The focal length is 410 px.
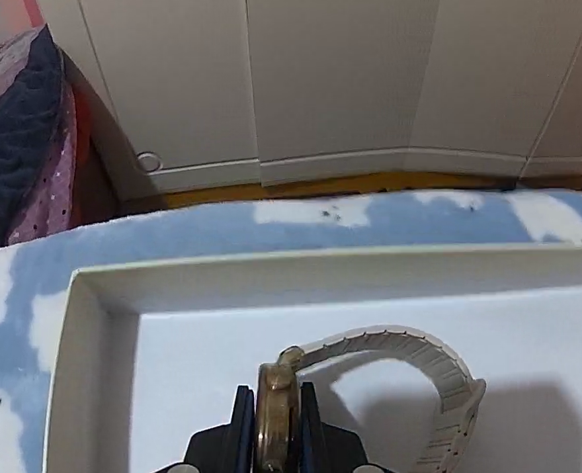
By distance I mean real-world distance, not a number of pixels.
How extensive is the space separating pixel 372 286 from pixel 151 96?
2.753ft

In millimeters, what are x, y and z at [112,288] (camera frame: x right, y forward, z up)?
(-63, 134, -17)

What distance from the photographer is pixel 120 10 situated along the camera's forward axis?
2.182 ft

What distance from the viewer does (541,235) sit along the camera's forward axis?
182 millimetres

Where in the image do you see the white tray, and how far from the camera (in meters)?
(102,300), 0.137 meters

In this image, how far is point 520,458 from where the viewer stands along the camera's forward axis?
0.120m

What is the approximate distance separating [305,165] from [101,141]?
1.721 ft

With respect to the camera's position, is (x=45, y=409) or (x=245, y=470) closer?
(x=245, y=470)

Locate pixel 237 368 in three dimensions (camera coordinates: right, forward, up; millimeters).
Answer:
(-19, 140, -47)

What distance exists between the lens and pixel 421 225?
18.2 centimetres

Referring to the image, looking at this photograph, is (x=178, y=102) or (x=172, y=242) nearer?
(x=172, y=242)

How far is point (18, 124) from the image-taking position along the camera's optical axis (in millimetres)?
591

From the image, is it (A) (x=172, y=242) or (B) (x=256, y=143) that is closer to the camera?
(A) (x=172, y=242)

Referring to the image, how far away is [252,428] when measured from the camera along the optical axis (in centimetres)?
9.4

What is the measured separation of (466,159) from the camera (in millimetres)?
1093

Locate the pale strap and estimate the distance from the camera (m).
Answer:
(413, 348), 0.131 m

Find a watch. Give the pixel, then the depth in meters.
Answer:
(274, 438), 0.089 meters

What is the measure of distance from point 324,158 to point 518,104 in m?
0.555

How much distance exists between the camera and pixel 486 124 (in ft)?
3.264

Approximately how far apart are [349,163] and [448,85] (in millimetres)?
341
